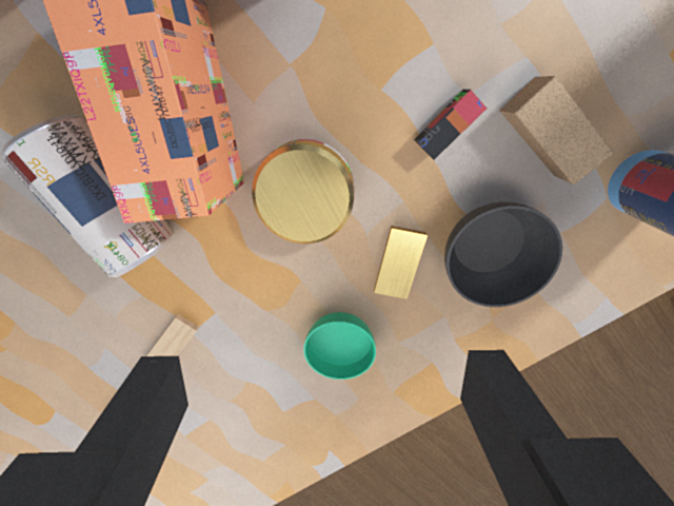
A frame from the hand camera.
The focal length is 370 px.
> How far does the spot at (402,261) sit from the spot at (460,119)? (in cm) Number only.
13.4
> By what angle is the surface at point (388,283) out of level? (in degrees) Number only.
0
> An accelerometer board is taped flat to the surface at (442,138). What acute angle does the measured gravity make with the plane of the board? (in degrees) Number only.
90
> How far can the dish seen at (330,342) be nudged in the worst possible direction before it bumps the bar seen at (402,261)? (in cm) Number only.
3.5
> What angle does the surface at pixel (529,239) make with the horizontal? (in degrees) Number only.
52
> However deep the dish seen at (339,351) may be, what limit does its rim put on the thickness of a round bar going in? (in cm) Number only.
7.1
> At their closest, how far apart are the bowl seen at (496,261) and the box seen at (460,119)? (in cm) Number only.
5.4
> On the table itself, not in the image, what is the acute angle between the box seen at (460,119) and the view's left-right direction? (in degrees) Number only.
48
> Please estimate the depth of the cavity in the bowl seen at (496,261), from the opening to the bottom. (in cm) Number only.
3.8
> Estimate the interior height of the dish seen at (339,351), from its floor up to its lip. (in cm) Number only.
1.8
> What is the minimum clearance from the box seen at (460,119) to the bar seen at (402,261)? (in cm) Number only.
6.8
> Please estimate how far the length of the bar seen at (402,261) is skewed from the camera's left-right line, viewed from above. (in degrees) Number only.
79
